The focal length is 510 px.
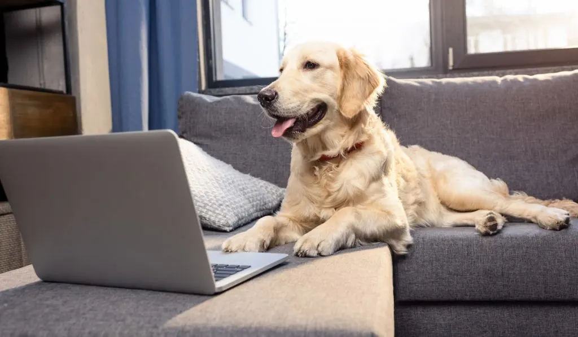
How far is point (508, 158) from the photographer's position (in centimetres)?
216

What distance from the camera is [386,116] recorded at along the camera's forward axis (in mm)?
2316

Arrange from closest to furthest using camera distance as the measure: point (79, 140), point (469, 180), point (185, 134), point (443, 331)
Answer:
point (79, 140)
point (443, 331)
point (469, 180)
point (185, 134)

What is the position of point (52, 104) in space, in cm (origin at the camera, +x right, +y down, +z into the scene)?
(-127, -34, 271)

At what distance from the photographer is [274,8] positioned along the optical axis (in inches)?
139

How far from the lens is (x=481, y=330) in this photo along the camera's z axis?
60.6 inches

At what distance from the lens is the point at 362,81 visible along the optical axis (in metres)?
1.67

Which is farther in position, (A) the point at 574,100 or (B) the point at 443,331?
(A) the point at 574,100

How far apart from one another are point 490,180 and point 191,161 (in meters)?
1.17

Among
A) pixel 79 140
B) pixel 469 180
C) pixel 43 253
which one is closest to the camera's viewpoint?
pixel 79 140

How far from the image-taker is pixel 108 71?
3.18 meters

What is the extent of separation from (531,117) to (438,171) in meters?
0.51

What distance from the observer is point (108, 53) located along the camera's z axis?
306cm

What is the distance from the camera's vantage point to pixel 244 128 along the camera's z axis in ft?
7.61

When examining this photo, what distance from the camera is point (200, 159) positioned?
1.95 meters

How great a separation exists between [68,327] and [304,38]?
2.91 metres

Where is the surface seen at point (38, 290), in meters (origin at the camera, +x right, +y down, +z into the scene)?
(-0.50, 0.24, 1.01)

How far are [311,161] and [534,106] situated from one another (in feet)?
3.69

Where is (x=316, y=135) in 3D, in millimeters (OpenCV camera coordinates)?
(90, -108, 1674)

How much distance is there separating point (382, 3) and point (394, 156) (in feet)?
5.83

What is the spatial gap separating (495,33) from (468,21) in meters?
0.17

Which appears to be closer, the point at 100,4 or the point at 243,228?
the point at 243,228

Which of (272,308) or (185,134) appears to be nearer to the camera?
(272,308)
